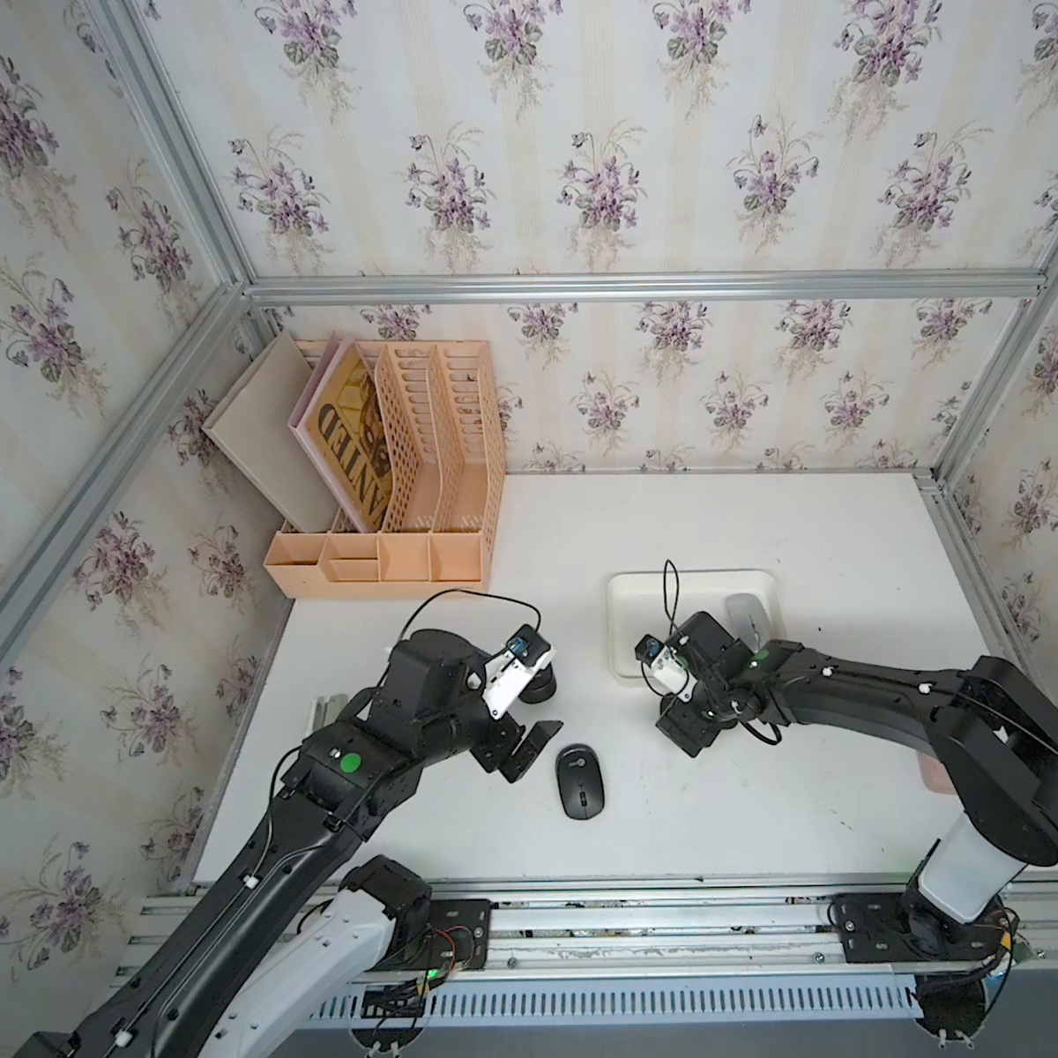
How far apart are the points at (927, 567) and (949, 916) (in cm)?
60.4
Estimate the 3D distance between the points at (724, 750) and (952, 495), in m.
0.74
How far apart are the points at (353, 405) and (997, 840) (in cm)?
97.1
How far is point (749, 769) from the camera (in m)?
0.87
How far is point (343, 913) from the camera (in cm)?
60.7
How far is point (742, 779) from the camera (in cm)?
86.4
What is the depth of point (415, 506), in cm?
117.8
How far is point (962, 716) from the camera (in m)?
0.47
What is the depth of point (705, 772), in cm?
87.2
